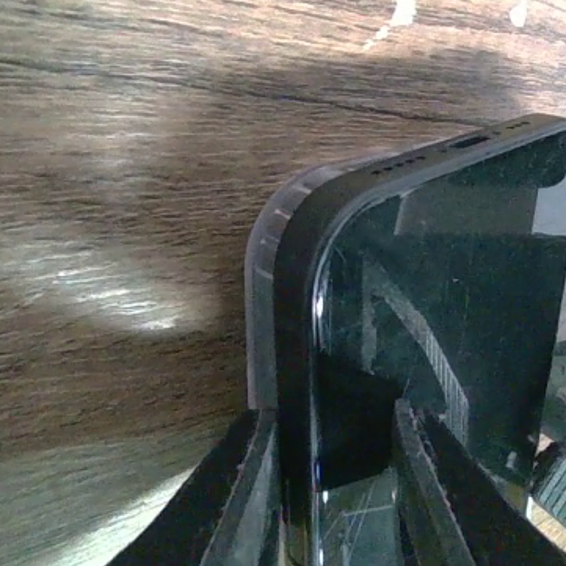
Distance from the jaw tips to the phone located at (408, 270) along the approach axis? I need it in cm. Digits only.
0.7

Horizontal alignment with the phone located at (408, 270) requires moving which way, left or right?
right

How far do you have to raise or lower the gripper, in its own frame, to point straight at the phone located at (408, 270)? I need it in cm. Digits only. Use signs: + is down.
-2.7

